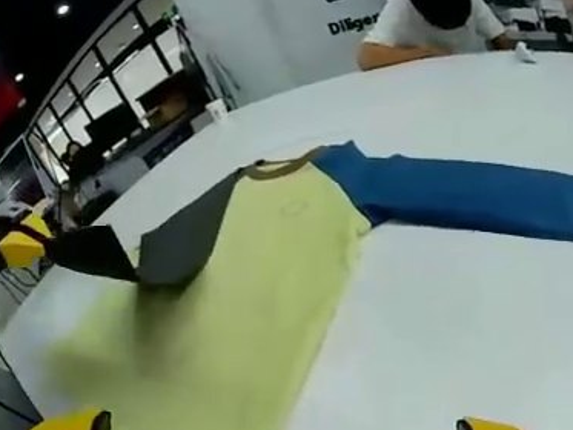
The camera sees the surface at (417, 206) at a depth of 276 mm.
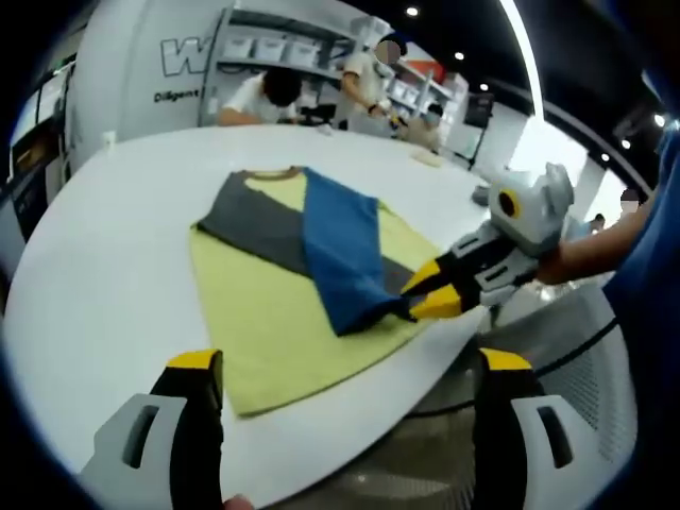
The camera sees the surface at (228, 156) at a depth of 502 mm.
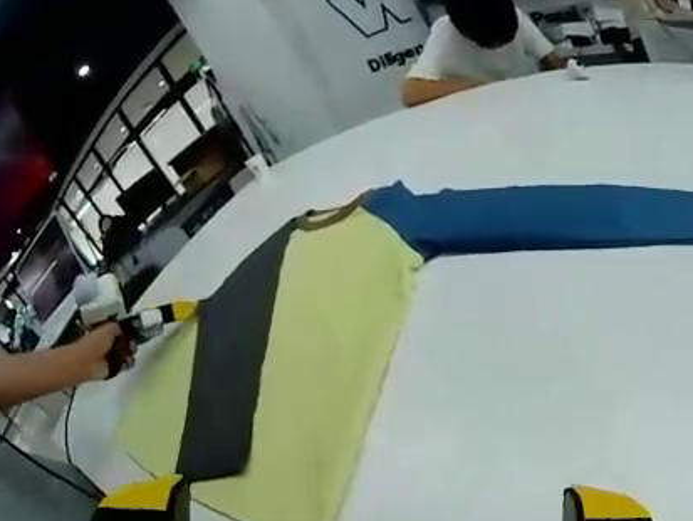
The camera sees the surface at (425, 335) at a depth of 251 mm.
